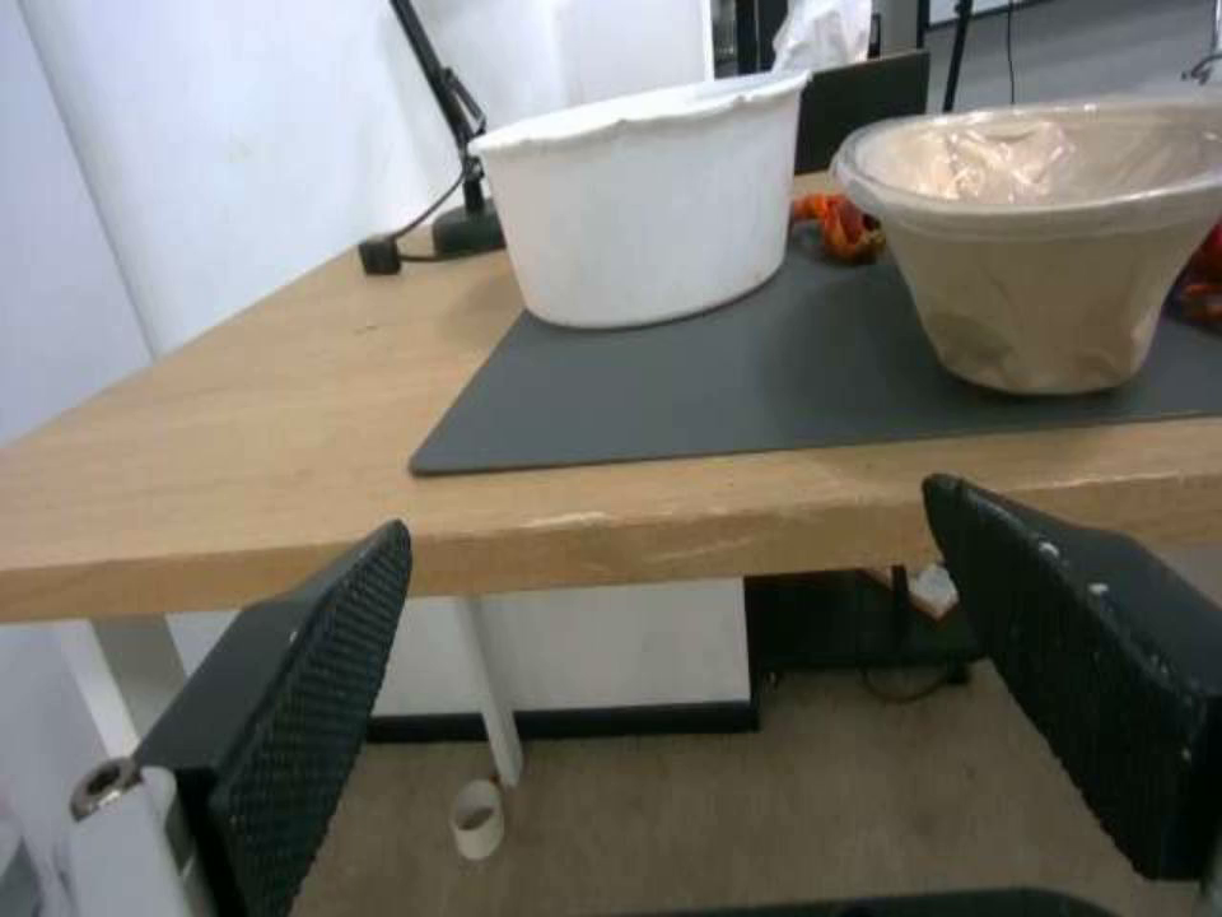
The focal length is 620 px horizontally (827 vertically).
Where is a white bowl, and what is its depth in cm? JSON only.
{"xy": [642, 205], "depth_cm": 33.3}
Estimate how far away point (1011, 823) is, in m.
0.921
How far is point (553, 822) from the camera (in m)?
1.036
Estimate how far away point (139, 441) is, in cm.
37.2
